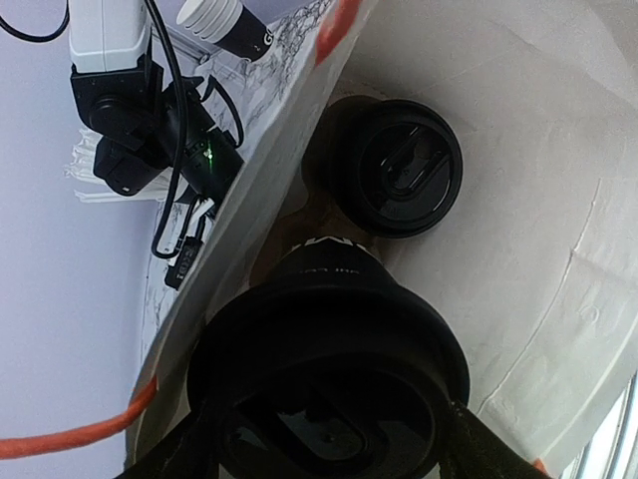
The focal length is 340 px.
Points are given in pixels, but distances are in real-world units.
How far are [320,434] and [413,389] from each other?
0.090 feet

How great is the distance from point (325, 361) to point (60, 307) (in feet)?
2.162

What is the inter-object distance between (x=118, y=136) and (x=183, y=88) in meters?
0.070

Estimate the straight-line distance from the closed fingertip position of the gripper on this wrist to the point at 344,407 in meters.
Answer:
0.018

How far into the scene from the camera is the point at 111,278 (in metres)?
0.585

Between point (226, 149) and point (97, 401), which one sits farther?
point (97, 401)

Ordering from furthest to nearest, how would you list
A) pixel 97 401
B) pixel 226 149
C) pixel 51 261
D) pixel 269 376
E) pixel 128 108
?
pixel 97 401 > pixel 51 261 > pixel 226 149 > pixel 128 108 > pixel 269 376

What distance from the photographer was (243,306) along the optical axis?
0.091 meters

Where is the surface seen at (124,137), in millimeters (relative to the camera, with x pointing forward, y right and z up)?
(226, -160, 87)

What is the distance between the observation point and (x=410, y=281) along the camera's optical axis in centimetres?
30.4

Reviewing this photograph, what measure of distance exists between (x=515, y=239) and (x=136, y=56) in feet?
1.064

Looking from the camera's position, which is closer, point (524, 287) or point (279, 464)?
point (279, 464)

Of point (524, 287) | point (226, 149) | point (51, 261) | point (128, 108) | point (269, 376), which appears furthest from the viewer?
point (51, 261)

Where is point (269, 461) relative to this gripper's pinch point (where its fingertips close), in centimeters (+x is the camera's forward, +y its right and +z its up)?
(-1.4, -1.6, -0.6)

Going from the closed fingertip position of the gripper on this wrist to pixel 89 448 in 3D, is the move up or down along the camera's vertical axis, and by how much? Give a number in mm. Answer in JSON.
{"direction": "down", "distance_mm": 376}

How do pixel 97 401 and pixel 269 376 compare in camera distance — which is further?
pixel 97 401

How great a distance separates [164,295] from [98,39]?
1.588ft

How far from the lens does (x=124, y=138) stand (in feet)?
0.744

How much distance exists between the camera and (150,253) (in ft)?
2.088

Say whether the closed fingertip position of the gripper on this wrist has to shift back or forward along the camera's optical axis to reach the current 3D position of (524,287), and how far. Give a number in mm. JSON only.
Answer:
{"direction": "forward", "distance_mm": 150}

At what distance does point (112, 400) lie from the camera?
1.851 feet

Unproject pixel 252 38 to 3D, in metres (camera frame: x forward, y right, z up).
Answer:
(0.455, -0.115, 0.328)

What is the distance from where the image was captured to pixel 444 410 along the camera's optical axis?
7.9 cm

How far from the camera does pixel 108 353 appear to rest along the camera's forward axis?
57.1 cm

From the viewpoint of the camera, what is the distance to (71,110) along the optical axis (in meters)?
0.490

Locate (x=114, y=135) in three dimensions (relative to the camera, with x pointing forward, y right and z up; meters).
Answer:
(0.220, -0.166, 0.087)

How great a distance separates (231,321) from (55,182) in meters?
0.635
